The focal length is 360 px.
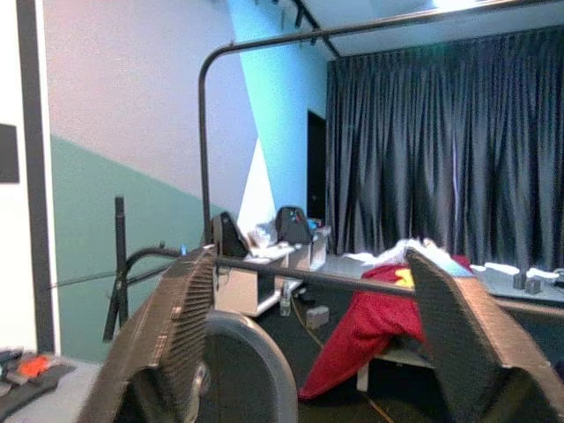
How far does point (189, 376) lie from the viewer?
7.9 centimetres

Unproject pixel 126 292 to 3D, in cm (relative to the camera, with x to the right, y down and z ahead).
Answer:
(-34.6, 19.0, 79.7)

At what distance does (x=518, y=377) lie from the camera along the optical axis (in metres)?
0.064

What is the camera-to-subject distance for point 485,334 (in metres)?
0.070

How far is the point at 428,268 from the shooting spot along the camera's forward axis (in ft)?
0.307

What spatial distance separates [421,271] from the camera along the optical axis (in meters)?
0.099

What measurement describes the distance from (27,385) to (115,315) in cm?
57.0

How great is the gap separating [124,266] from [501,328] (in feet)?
2.686

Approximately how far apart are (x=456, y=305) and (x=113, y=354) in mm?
73

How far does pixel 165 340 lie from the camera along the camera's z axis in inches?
2.78

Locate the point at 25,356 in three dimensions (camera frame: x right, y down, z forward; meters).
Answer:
(-0.852, 0.497, 1.187)

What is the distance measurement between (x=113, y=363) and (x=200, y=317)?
0.024 metres

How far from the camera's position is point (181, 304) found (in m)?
0.080

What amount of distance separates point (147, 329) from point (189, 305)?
0.012 m

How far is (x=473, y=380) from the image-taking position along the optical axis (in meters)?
0.072

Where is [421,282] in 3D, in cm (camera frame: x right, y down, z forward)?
(3.9, 2.1, 10.0)

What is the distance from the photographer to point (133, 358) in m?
0.067

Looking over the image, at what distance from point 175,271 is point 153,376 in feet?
0.100
